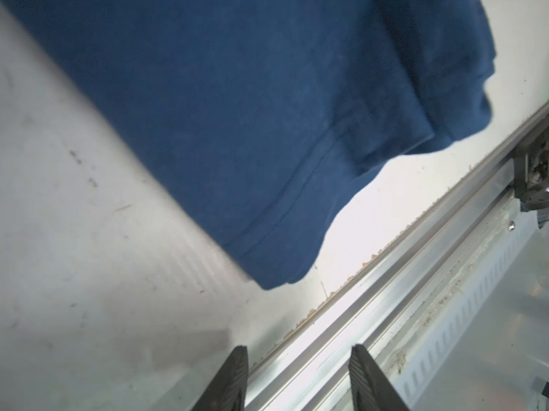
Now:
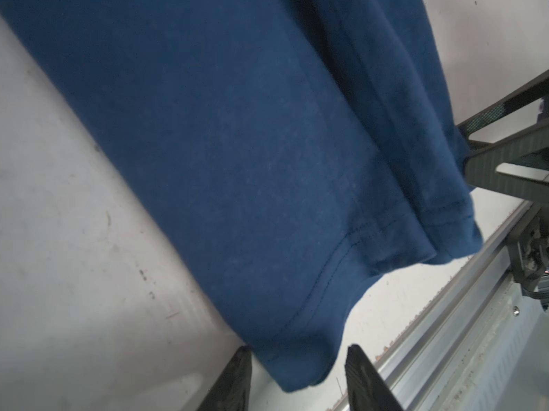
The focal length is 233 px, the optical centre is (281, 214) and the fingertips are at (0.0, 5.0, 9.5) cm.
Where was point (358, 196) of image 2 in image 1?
[344, 72]
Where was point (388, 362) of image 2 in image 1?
[375, 269]
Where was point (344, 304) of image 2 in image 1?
[327, 203]
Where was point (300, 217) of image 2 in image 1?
[273, 95]
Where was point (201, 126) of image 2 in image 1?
out of view
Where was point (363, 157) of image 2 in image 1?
[352, 11]
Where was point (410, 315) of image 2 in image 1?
[403, 226]
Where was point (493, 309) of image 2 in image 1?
[488, 224]
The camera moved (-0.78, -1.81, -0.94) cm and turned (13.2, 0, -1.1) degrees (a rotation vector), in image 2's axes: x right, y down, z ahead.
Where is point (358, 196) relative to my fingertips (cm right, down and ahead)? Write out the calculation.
In image 1: (344, 72)
Lens distortion: small, but non-square pixels can throw off triangulation
Depth: about 10.3 cm
Right of the camera = (x - centre x) * depth / focal length = (358 - 281) * 10.3 / 233 = 3.4 cm
Down from the camera = (y - centre y) * depth / focal length = (196 - 214) * 10.3 / 233 = -0.8 cm
Offset = (right, down, depth) - fingertips = (3.4, -0.8, 10.3) - (0.0, 5.0, 9.5) = (3.4, -5.8, 0.8) cm
Is that point where the fingertips would close? no
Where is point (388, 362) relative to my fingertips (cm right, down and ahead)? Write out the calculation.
In image 1: (375, 269)
Lens distortion: small, but non-square pixels can throw off triangulation
Depth: about 14.8 cm
Right of the camera: about 6.7 cm
Down from the camera: about 8.8 cm
Offset = (right, down, depth) - fingertips = (6.7, 8.8, 14.8) - (0.0, 5.0, 9.5) = (6.7, 3.8, 5.3) cm
Is that point where the fingertips would close? no
